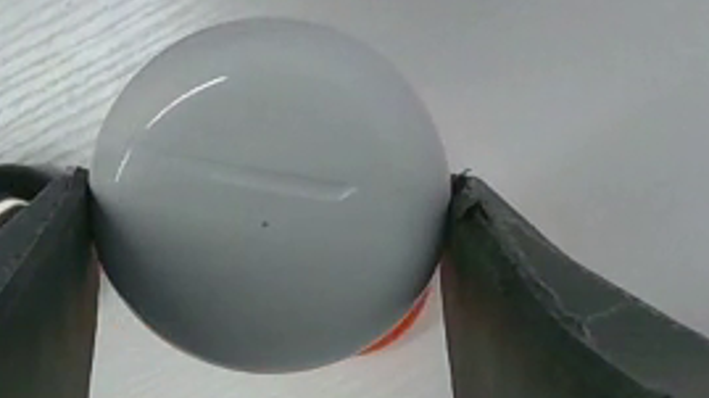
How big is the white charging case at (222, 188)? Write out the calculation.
Physical size ≈ 4.7 cm
Edges: (92, 168), (446, 223)
Size in pixels = √((446 − 92)² + (223 − 168)²) = 358 px
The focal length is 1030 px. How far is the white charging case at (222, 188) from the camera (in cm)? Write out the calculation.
Distance = focal length × physical size / size in pixels = 1030 × 4.7 / 358 = 13.5 cm
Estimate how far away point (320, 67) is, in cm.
13.0
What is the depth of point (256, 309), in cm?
13.4
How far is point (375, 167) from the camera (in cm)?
12.9
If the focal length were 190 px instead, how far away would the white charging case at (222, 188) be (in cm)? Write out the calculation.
Distance = focal length × physical size / size in pixels = 190 × 4.7 / 358 = 2.5 cm
